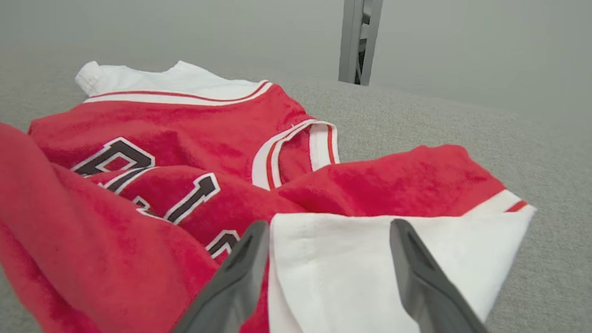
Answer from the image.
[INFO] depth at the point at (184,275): 12.4 cm
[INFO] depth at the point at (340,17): 55.7 cm
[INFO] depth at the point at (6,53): 42.3 cm
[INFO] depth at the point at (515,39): 48.5 cm
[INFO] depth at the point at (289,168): 20.0 cm
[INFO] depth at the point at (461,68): 54.1 cm
